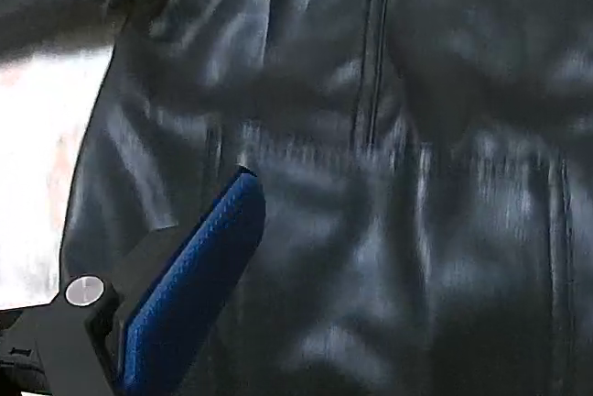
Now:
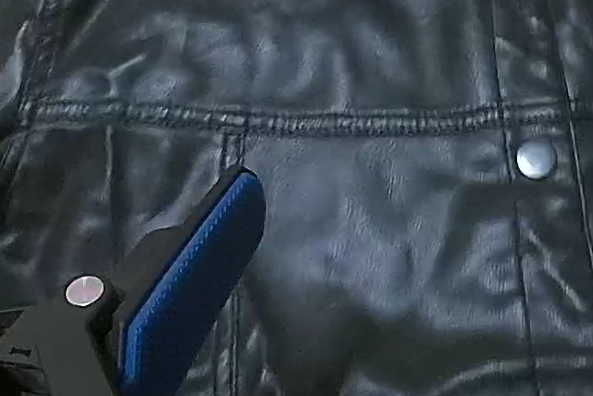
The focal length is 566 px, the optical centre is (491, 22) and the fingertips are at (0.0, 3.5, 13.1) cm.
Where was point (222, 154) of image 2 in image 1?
out of view
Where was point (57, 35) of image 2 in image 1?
out of view
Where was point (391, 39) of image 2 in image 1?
out of view
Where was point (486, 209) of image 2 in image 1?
[586, 14]
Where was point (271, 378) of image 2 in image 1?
[406, 119]
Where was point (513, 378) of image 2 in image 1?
out of view
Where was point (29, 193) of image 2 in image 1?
out of view
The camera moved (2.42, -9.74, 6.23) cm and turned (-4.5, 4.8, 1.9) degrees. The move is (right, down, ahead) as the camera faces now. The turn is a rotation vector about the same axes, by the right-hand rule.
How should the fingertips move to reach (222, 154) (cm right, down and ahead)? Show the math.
Match in image 1: out of view, so can't triangulate
Estimated depth ≈ 19.8 cm
Right of the camera ≈ -10.4 cm
Down from the camera ≈ 5.1 cm
Offset = (right, down, depth) − fingertips = (-10.4, 5.1, 19.8) − (0.0, 3.5, 13.1) = (-10.4, 1.6, 6.7) cm
If I closed now, would that point be between the fingertips? no
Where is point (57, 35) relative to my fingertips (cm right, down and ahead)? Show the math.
Match in image 1: out of view, so can't triangulate
Estimated depth ≈ 19.2 cm
Right of the camera ≈ -18.8 cm
Down from the camera ≈ 0.6 cm
Offset = (right, down, depth) − fingertips = (-18.8, 0.6, 19.2) − (0.0, 3.5, 13.1) = (-18.8, -2.9, 6.1) cm
If I closed now, would that point be between the fingertips? no
